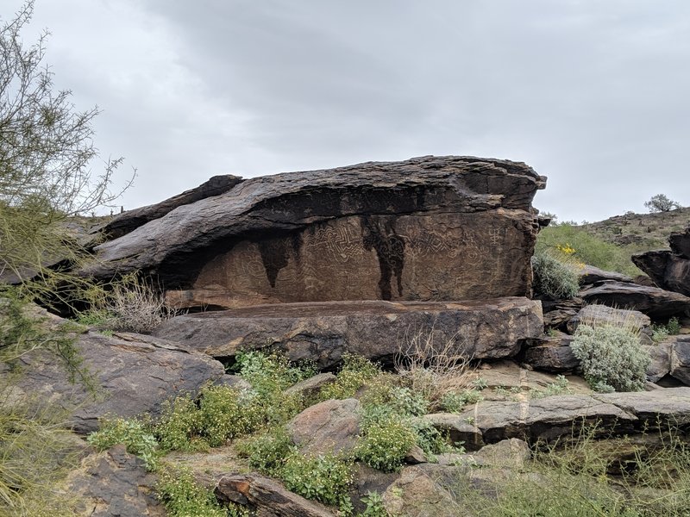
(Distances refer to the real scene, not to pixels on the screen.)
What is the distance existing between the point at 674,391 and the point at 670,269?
10295 mm

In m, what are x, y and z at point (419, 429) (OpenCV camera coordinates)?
(0.92, 2.11, 6.68)

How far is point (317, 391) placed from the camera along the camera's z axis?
8227 millimetres

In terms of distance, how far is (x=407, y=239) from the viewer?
428 inches

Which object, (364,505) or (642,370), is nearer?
(364,505)

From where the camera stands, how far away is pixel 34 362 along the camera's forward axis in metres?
6.75

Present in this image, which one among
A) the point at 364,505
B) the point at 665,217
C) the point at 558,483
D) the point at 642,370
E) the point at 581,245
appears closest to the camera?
the point at 558,483

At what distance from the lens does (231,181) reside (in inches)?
497

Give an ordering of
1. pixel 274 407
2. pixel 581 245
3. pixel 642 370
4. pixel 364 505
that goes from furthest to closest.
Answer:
pixel 581 245 → pixel 642 370 → pixel 274 407 → pixel 364 505

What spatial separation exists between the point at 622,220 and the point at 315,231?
113ft

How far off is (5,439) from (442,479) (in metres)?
4.11

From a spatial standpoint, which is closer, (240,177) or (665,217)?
(240,177)

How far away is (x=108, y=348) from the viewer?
25.9ft

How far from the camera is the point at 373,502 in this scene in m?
5.51

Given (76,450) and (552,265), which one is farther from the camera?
(552,265)

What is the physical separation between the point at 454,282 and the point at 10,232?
7776 millimetres

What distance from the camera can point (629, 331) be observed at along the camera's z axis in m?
10.2

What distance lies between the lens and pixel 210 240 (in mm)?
10945

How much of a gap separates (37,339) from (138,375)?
2289mm

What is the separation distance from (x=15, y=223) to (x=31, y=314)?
7.52 feet

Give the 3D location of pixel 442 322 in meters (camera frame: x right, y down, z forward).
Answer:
(1.74, 1.14, 9.62)

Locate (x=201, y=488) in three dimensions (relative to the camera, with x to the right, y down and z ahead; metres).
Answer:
(-1.50, 2.40, 5.66)

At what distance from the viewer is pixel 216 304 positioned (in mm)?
11125
